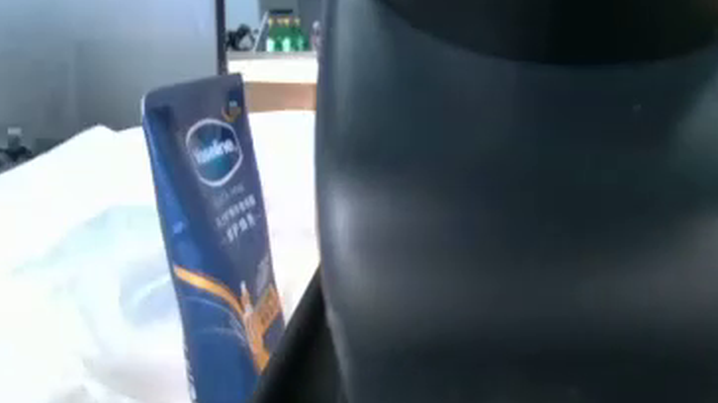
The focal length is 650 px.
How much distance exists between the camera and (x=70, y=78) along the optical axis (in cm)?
76.8

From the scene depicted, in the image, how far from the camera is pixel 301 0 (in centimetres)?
245.3

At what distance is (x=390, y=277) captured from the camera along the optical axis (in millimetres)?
48

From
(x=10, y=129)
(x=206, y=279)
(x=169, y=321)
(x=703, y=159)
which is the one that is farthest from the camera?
(x=10, y=129)

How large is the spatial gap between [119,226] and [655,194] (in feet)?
1.191

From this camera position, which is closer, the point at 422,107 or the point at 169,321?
the point at 422,107

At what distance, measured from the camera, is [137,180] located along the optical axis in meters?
0.366

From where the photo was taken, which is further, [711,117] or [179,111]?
[179,111]

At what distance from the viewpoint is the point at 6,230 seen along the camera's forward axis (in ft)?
1.068

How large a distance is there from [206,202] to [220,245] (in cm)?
2.1

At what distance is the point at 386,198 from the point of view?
4.8 cm

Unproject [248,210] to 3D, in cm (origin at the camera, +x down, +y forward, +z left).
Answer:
(0.5, 32.6, 5.3)

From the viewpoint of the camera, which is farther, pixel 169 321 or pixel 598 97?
pixel 169 321

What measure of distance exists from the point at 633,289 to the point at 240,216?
286 mm

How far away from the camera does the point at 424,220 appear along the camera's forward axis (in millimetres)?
47

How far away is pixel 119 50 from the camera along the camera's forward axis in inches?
28.84

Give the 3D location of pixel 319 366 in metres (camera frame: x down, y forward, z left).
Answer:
(0.022, 0.086, 0.005)

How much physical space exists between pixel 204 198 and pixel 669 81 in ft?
0.881

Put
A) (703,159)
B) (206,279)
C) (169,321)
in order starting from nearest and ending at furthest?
(703,159), (206,279), (169,321)

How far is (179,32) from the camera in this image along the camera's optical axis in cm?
69.9

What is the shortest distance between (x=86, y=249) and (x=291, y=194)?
114 millimetres

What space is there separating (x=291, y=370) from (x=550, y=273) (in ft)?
0.163

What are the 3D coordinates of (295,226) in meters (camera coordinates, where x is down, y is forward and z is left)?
(0.016, 0.392, 0.036)
